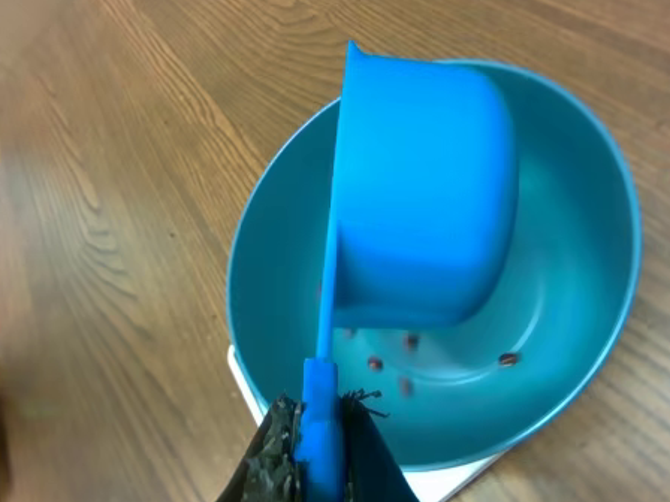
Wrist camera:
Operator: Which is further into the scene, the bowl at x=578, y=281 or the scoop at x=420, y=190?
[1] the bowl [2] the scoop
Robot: [1] the bowl
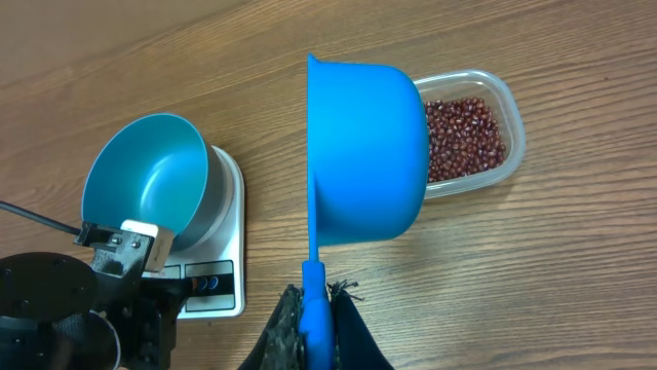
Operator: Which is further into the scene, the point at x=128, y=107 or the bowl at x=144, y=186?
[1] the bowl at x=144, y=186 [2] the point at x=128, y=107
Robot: [2] the point at x=128, y=107
